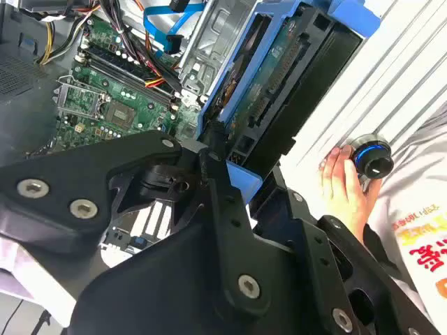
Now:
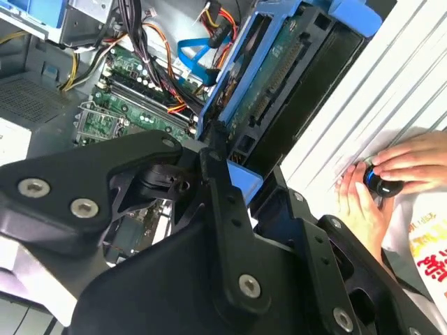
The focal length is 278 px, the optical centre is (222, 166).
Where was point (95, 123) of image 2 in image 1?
[76, 98]
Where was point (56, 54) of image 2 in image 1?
[32, 25]
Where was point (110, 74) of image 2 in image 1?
[87, 46]
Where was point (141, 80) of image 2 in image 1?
[120, 53]
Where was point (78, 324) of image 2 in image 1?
on the gripper
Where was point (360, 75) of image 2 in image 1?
hidden
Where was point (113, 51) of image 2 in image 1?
[90, 23]
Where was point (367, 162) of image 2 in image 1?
[357, 142]
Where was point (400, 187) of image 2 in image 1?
[390, 168]
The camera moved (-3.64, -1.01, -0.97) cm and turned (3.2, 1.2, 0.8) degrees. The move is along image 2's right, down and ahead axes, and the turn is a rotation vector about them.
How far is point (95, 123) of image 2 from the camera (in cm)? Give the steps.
Same point in image 1: (76, 98)
Lens distortion: small
Corrected for the turn = (76, 98) rotated by (-3.2, -1.2, -0.8) degrees = (69, 116)
Shift in x = 69 − 95 = -26 px
Pixels from centre = 69 − 222 = -153 px
Depth = (focal length × move right − pixels from centre × move ahead) ÷ shift = (278 × (-3.64) − (-153) × (-0.97)) ÷ (-26) = (-1011.92 − 148.41) ÷ (-26) = -1160.33 ÷ (-26) = 44.6 cm
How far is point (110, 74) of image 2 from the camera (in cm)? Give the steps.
Same point in image 1: (87, 46)
Lens distortion: small
Corrected for the turn = (87, 46) rotated by (-3.2, -1.2, -0.8) degrees = (81, 65)
Shift in x = 81 − 110 = -29 px
Pixels from centre = 81 − 222 = -141 px
Depth = (focal length × move right − pixels from centre × move ahead) ÷ shift = (278 × (-3.64) − (-141) × (-0.97)) ÷ (-29) = (-1011.92 − 136.77) ÷ (-29) = -1148.69 ÷ (-29) = 39.6 cm
